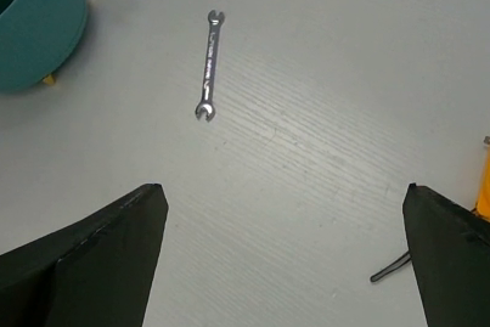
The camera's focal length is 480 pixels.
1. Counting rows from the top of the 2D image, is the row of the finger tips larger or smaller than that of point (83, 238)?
smaller
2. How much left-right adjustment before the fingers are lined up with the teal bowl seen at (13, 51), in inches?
left 8.5 in
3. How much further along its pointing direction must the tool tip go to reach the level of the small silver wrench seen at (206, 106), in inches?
7.6 in
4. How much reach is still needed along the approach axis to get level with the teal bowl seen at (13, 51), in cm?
21.3 cm
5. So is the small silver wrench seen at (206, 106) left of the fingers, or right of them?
left
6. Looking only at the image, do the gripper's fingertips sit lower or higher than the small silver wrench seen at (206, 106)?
lower
